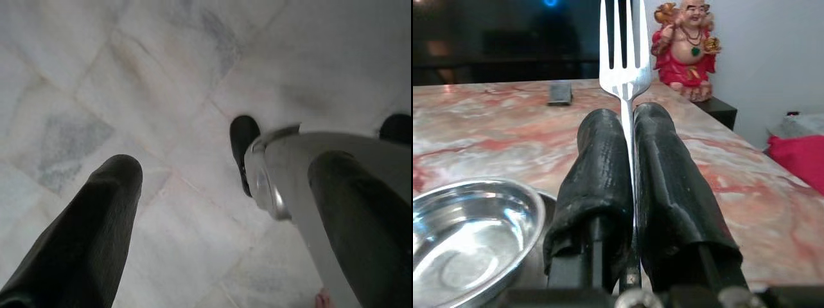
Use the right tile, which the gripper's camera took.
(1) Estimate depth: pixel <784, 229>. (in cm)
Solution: Approximately 28.5 centimetres.
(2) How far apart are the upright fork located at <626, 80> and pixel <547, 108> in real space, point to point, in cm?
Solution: Approximately 57.7 centimetres.
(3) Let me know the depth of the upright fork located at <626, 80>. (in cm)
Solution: Approximately 11.0 centimetres.
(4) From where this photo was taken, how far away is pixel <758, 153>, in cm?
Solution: Approximately 44.1 centimetres.
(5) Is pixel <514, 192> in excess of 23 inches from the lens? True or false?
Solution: False.
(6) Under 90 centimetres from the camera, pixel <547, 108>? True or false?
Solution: True.
